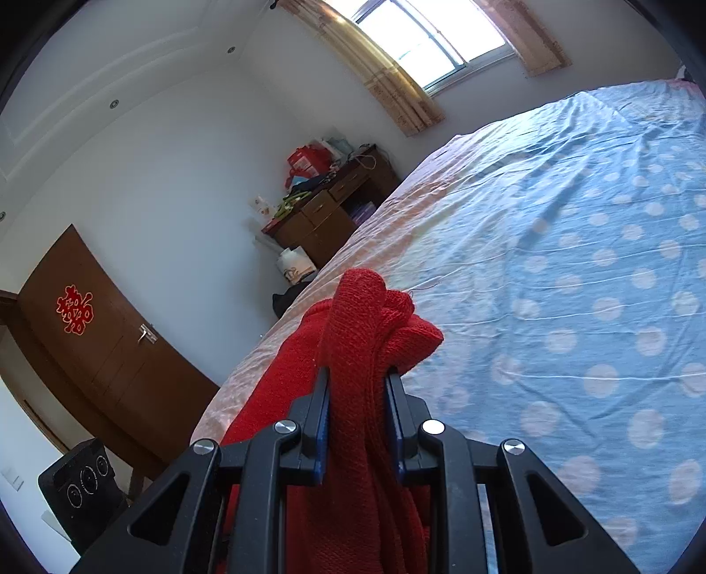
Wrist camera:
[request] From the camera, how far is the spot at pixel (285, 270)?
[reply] Somewhere near 194.5 centimetres.
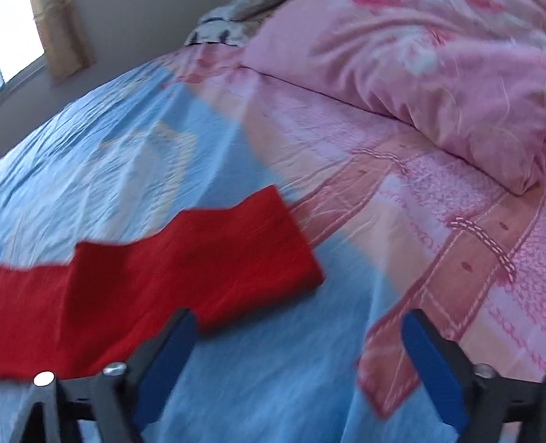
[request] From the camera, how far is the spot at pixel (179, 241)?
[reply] Somewhere near 18.3 centimetres.
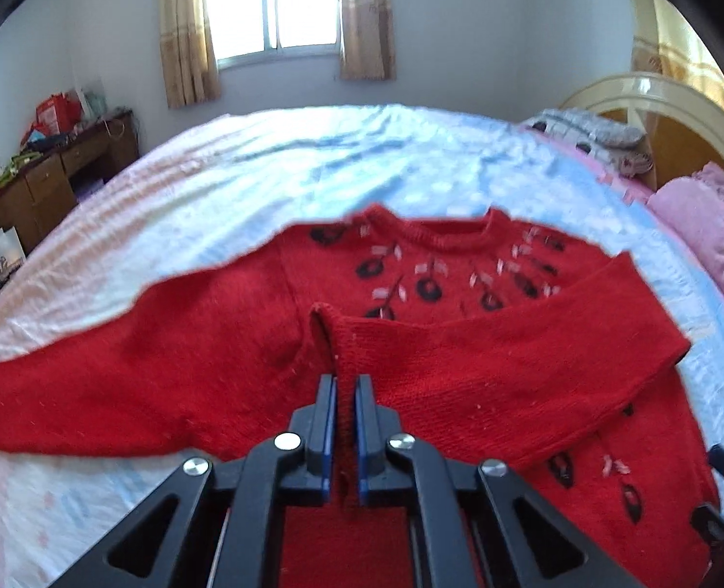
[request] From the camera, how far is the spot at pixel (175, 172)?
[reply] Somewhere near 42.3 centimetres.
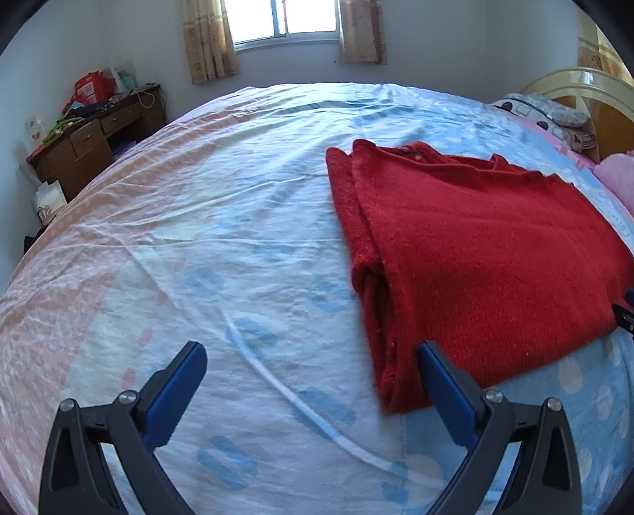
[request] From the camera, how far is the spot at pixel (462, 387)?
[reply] Somewhere near 6.6 centimetres.
